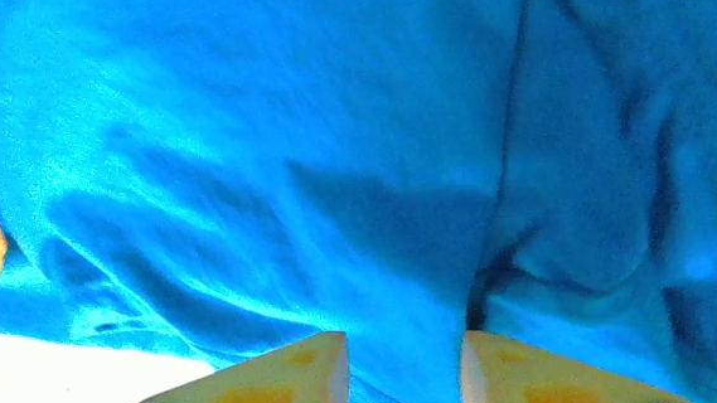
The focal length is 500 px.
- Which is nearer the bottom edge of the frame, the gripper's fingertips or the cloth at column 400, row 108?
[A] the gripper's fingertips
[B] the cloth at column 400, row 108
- [A]
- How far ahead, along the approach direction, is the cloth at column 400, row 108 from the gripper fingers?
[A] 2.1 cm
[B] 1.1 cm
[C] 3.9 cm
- [C]
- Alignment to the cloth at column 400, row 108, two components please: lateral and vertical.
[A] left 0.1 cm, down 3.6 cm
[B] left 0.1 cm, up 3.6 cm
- [B]
